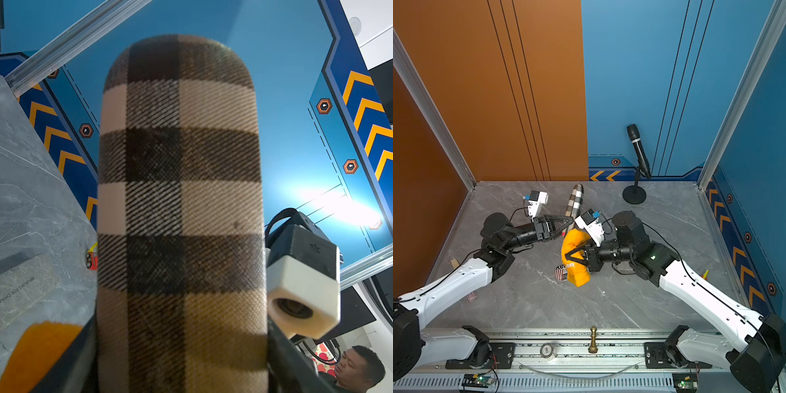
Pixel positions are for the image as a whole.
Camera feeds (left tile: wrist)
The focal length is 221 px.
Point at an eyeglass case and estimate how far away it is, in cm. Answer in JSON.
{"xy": [180, 205], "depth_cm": 6.8}
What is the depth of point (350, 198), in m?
0.694
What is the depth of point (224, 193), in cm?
7.0
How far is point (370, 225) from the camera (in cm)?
70.3
